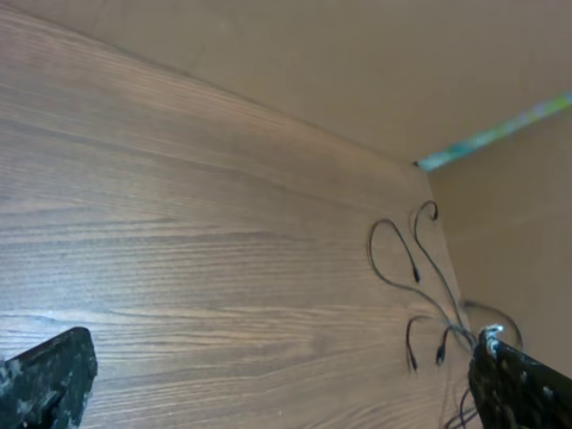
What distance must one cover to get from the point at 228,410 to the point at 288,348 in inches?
5.09

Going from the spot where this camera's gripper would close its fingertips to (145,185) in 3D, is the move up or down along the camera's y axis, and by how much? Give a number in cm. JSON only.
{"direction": "up", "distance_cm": 7.3}

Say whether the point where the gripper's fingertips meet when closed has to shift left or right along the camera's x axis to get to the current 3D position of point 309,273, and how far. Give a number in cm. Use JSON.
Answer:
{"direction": "right", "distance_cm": 4.0}

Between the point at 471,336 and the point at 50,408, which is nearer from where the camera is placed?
the point at 50,408

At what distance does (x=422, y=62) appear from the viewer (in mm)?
683

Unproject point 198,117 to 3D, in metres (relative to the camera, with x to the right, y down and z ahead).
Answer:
(-0.139, -0.155, 0.617)

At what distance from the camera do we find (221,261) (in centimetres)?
54.9

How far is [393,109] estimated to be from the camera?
2.645ft

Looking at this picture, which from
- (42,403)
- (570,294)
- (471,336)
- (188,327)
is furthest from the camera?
(471,336)

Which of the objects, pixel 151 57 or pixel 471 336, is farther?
pixel 471 336

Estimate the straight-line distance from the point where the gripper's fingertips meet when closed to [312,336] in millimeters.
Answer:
538

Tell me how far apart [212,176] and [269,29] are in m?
0.236

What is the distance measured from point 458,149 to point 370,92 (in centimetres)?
40.1

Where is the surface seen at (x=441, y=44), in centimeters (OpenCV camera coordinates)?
(26.1, -28.5, 64.5)

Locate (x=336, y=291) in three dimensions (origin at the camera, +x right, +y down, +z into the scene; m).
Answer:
(0.089, 0.135, 0.680)

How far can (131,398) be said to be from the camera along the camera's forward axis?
413 mm

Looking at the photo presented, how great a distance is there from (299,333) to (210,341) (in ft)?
0.507

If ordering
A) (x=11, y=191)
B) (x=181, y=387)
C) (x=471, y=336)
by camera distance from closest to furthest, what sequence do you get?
(x=11, y=191)
(x=181, y=387)
(x=471, y=336)

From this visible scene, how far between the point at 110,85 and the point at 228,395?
443 mm

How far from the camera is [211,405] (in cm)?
46.6

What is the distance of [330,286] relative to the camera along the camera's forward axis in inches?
26.62

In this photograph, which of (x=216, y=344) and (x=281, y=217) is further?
(x=281, y=217)

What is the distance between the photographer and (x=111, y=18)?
52.0cm

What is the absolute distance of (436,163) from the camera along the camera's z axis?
107.2 cm

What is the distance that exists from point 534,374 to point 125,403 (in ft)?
1.423

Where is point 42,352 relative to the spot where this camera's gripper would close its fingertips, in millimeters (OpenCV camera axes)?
(-48, -6, -19)

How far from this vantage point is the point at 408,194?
0.981 meters
